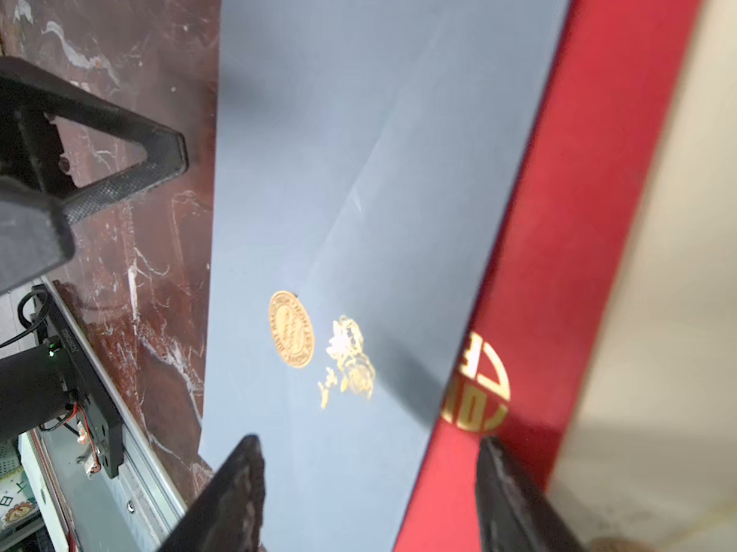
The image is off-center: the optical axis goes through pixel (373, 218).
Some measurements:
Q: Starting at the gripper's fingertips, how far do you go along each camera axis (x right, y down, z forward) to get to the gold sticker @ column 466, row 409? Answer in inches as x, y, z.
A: (0.9, -0.3, 0.1)
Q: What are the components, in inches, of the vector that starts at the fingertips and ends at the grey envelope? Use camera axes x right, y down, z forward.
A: (0.2, -3.7, -0.1)
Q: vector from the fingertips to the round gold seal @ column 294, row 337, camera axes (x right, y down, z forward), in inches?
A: (-1.0, -0.5, 1.7)
